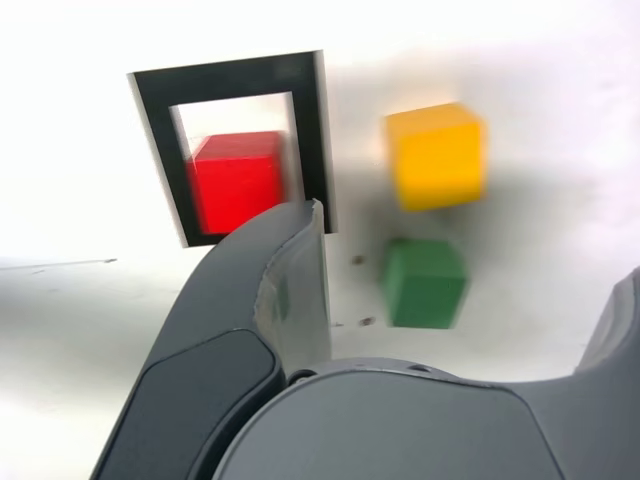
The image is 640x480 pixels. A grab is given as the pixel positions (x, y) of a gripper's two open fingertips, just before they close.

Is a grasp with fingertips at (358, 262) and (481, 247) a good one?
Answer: Yes

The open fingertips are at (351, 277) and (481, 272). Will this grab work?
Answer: Yes

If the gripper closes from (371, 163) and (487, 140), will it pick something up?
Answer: Yes

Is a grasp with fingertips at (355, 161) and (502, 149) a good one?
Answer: Yes

